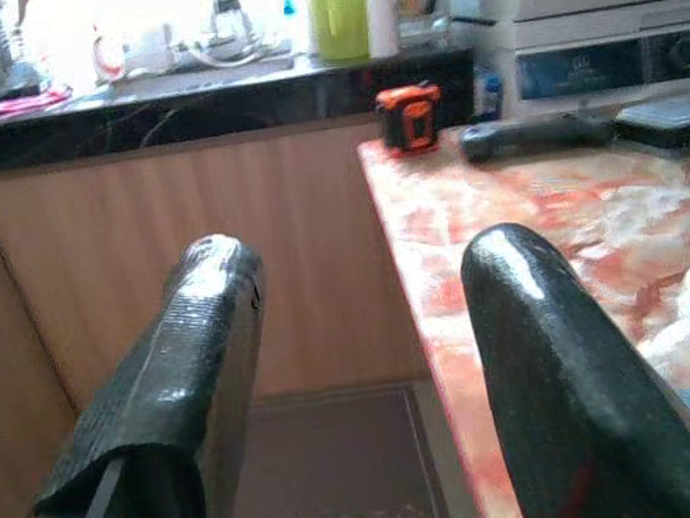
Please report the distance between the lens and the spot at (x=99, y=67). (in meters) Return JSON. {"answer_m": 1.419}
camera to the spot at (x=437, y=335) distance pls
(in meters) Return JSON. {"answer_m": 0.396}
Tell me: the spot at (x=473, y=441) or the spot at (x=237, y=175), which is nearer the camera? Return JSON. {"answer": "spot at (x=473, y=441)"}
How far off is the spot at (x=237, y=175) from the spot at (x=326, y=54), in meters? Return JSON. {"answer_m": 0.330}
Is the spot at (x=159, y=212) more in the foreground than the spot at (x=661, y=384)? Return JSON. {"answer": false}
